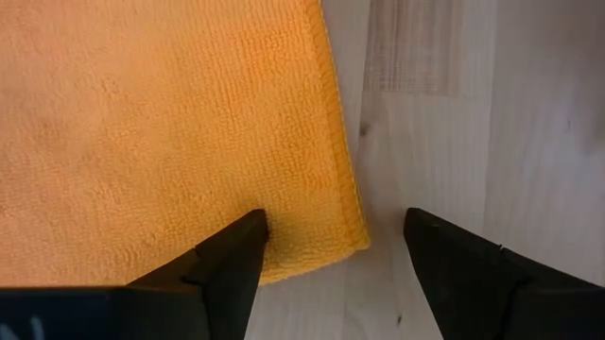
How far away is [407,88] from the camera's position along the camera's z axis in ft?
0.363

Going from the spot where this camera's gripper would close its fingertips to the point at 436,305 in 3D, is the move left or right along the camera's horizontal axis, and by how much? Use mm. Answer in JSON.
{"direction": "right", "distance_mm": 27}

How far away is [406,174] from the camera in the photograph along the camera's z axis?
0.110 metres

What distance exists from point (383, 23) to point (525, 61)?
5.3 cm

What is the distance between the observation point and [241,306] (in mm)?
81

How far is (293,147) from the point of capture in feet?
0.360

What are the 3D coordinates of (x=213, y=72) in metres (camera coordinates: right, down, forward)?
(-0.034, -0.037, 0.111)

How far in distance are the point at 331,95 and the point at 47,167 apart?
108 millimetres

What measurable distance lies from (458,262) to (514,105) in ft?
0.230

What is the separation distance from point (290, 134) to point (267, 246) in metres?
0.041

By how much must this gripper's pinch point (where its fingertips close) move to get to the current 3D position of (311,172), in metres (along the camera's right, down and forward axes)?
(-0.008, -0.019, 0.000)

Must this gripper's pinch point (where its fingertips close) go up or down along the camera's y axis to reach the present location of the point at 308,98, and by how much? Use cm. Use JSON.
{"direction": "up", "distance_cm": 4.6}

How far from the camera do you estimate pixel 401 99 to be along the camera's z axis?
0.363 ft

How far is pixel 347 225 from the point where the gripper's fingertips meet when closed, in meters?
0.005

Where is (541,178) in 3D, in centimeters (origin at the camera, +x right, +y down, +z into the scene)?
(8.5, 0.2, 10.9)

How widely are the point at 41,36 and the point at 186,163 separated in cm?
7.4

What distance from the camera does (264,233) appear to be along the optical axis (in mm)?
103

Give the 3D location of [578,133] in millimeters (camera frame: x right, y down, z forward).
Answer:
(99, -14, 109)

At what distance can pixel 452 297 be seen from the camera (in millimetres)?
77

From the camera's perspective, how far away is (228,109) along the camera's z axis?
11.1cm

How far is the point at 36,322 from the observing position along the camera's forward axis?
3.6 centimetres

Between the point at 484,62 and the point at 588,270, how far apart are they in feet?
0.273
